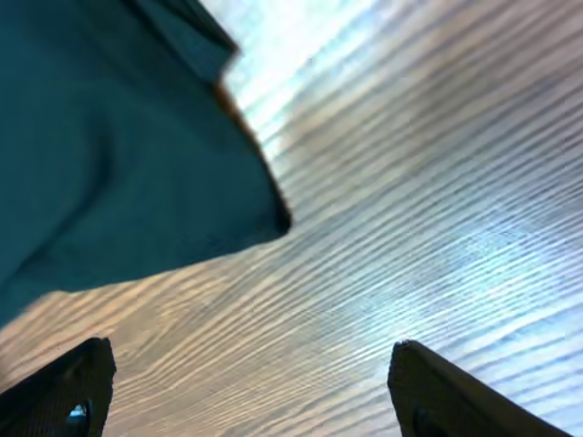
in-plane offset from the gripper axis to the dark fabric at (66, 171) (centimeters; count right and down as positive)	[-10.2, -0.4]
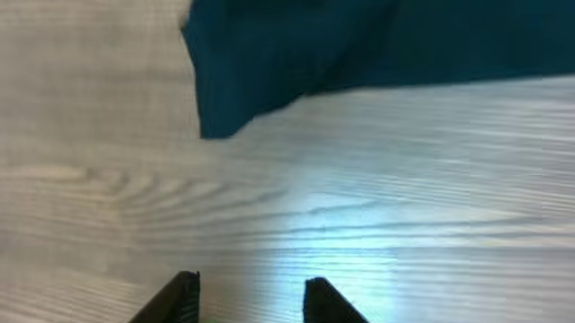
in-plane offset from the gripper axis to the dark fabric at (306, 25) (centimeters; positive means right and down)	[3.4, -4.7]
